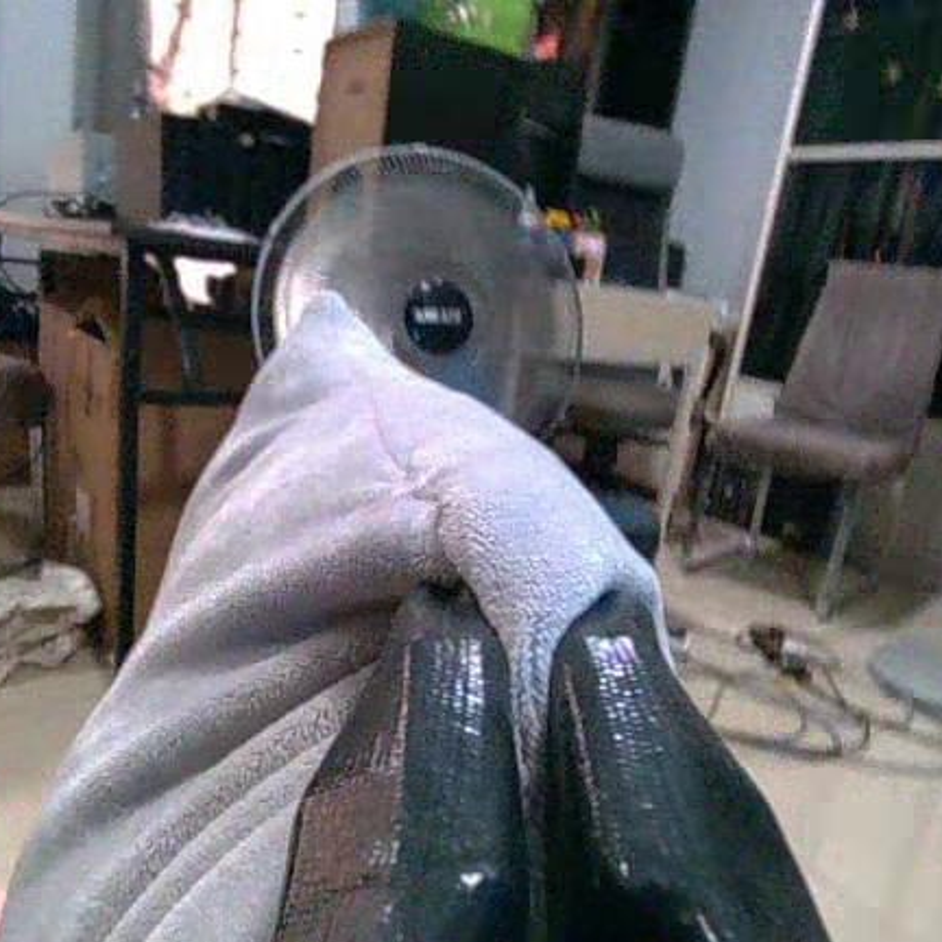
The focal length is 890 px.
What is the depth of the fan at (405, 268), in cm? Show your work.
Physical span: about 39.7 cm
Edges: (270, 231), (579, 316)
Span in the image = sqrt((579 - 270)^2 + (316 - 231)^2) = 320 px
Distance from the camera = focal length * physical span / span in the image = 890 * 39.7 / 320 = 110.4 cm
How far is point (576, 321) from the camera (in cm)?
114.1
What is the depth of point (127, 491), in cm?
114.4
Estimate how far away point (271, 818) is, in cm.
9.2
